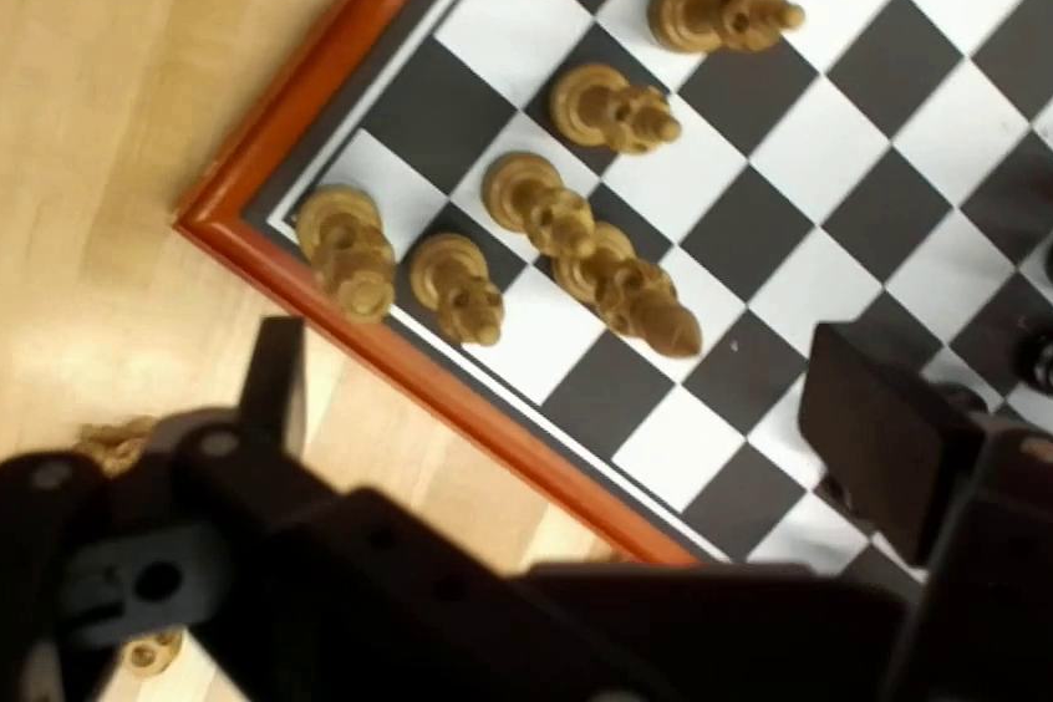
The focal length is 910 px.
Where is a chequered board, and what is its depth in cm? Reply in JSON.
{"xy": [858, 196], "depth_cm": 34.4}
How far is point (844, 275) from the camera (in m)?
0.352
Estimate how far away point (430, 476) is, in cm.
37.5
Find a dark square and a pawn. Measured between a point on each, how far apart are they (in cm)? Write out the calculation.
Dark square: pixel (903, 56), depth ≈ 33.2 cm
Pawn: pixel (448, 274), depth ≈ 31.3 cm
Difference across the image ≈ 18.4 cm
Depth difference = 33.2 - 31.3 = 1.9 cm
Distance = √(difference across the image² + depth difference²) = √(18.4² + 1.9²) = 18.5 cm
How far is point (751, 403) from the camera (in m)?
0.362
